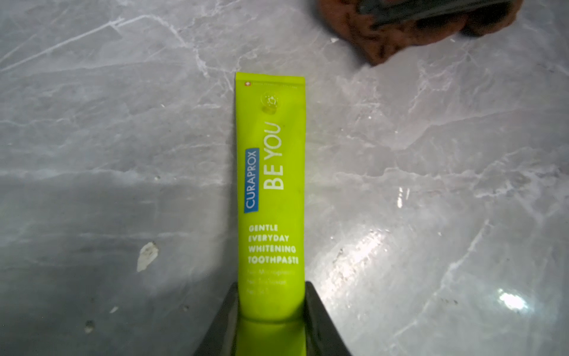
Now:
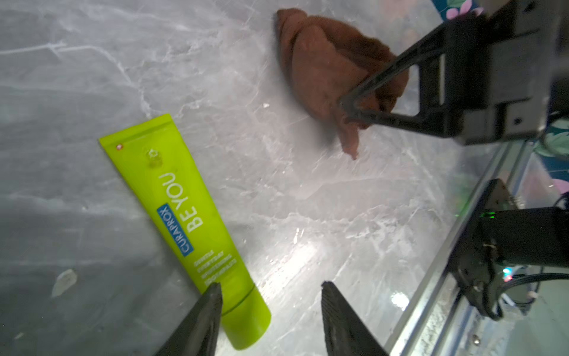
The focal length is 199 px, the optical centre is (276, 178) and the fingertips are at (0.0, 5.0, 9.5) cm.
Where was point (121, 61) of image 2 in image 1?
[173, 24]
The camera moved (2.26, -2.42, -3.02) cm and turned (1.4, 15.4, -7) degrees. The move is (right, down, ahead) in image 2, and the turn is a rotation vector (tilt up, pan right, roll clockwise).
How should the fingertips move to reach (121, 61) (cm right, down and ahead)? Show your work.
In image 1: (173, 24)
Lens distortion: small
Corrected for the turn = (173, 24) rotated by (-1.4, -15.4, 7) degrees = (121, -13)
Parallax in y = -13 - 61 = -74 px
Pixels from centre = -13 - 178 = -191 px
Depth = (focal length × move down - pixels from centre × move ahead) / parallax = (199 × (-2.42) - (-191) × (-3.02)) / (-74) = (-481.58 - 576.82) / (-74) = -1058.4 / (-74) = 14.3 cm
Right of the camera ≈ -11.1 cm
Down from the camera ≈ -7.9 cm
From the fingertips = (right, down, depth) - fingertips = (-11.1, -7.9, 14.3) - (0.0, 5.0, 9.5) = (-11.1, -12.9, 4.8) cm
If I closed now, would that point be between the fingertips? no
